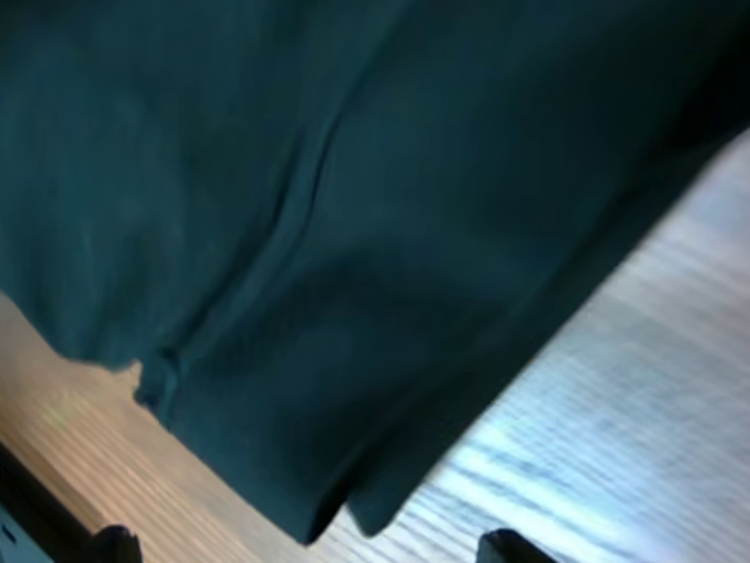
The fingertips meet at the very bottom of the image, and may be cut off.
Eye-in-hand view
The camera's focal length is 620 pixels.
Q1. alignment move for the dark fabric at (x=301, y=194)? Roughly is fine.
A1. Left by 0 cm, then up by 3 cm

